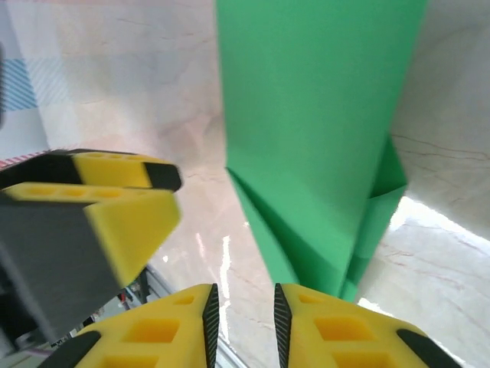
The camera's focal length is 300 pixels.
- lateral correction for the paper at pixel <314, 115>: right
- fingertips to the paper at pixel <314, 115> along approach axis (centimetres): 5.6
